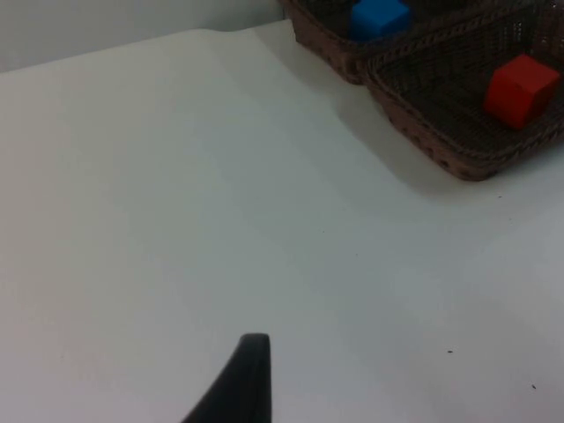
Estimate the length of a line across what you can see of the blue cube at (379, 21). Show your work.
Actual size ≈ 6.9 cm
Edge pixels: (350, 21), (409, 21)
Size in pixels = 409 − 350 = 59 px
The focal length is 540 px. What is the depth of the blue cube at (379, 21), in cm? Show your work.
Distance = focal length × actual size / size in pixels = 540 × 6.9 / 59 = 63.2 cm
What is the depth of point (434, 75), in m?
0.622
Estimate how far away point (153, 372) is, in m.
0.424
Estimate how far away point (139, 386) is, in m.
0.416
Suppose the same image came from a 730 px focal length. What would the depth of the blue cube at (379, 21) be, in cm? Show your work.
Distance = focal length × actual size / size in pixels = 730 × 6.9 / 59 = 85.4 cm
